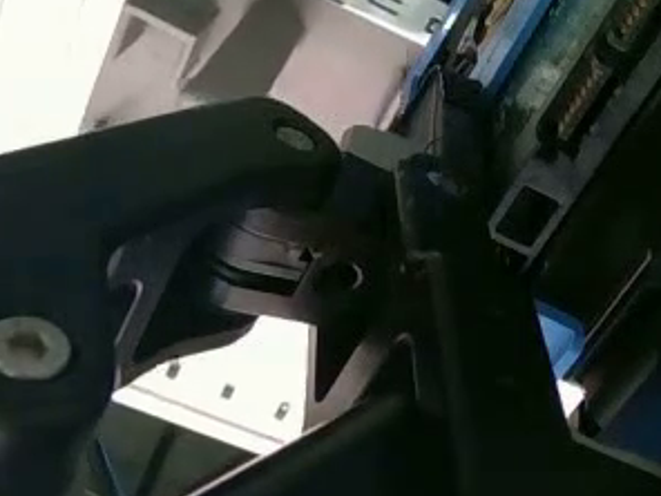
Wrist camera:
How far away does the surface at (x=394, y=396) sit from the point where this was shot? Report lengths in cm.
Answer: Looks like 8.5 centimeters.
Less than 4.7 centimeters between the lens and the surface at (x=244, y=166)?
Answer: No.
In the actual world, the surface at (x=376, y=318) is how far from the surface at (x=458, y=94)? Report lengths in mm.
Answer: Around 60 millimeters, point to point.
